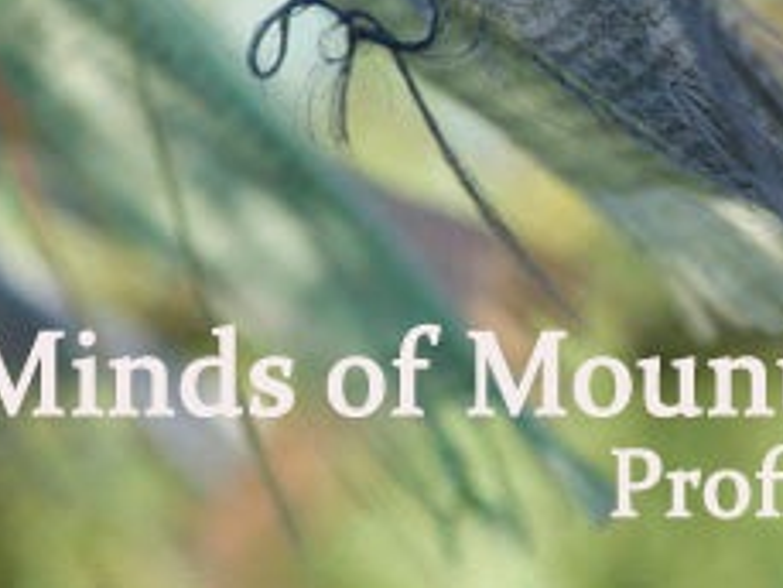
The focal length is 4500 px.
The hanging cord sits 1022 millimeters from the camera.
